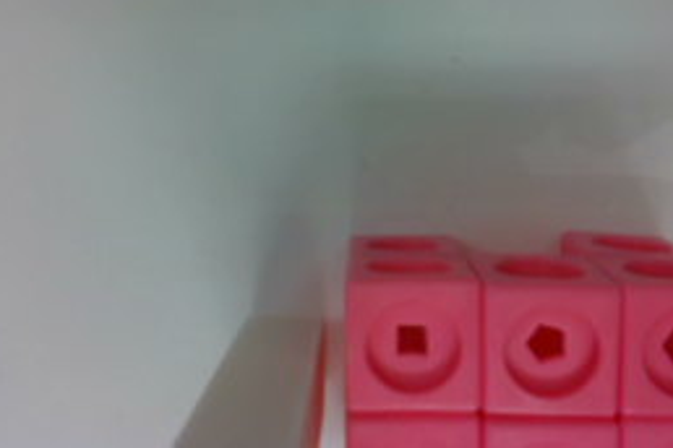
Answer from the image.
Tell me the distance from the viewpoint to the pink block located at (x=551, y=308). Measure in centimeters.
12 cm

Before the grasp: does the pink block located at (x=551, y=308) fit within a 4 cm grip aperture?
yes

